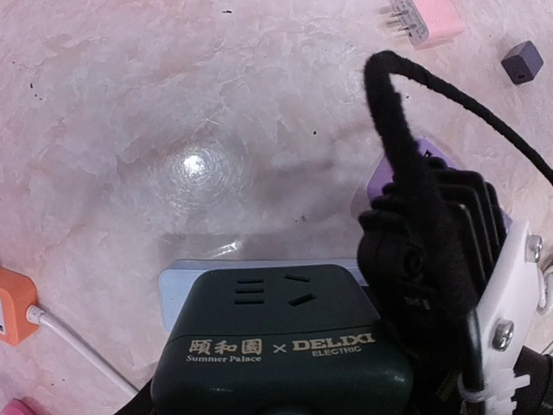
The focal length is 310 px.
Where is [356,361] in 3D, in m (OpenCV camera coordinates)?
(0.016, 0.031, 0.055)

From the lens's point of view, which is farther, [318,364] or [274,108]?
[274,108]

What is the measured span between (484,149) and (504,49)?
112mm

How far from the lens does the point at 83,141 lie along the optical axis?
17.9 cm

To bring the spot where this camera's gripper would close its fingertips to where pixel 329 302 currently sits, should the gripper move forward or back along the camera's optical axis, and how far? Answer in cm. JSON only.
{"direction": "back", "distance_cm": 1.7}

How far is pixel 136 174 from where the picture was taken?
185 mm

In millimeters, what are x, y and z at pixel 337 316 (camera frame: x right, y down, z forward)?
(15, 26, 70)

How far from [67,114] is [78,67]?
36mm

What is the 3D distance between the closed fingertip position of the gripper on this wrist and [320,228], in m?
0.12

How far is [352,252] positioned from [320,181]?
0.06 meters

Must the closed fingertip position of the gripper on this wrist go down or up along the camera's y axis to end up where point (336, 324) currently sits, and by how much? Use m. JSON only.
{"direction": "up", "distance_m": 0.024}

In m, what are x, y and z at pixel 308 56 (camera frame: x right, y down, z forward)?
(0.021, -0.103, 0.191)

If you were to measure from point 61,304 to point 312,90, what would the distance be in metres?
0.24

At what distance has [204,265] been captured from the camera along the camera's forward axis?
0.18 m

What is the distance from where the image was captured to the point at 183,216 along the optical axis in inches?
7.53

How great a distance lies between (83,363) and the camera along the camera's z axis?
0.626 ft

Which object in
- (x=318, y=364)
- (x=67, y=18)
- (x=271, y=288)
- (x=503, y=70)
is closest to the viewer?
(x=318, y=364)

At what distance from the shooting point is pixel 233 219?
0.640 ft

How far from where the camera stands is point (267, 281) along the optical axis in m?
0.09

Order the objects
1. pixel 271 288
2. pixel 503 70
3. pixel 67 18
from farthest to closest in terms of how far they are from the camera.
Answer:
pixel 503 70 → pixel 67 18 → pixel 271 288

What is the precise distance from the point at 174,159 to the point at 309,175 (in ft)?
0.29

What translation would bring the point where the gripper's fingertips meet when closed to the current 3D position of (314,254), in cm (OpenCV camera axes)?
(2.4, -1.9, 10.9)

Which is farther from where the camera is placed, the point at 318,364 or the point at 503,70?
the point at 503,70

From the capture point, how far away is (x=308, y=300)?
8.0 centimetres

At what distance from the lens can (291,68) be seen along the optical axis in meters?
0.19

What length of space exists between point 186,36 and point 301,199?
137 mm

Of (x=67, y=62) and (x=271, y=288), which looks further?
(x=67, y=62)
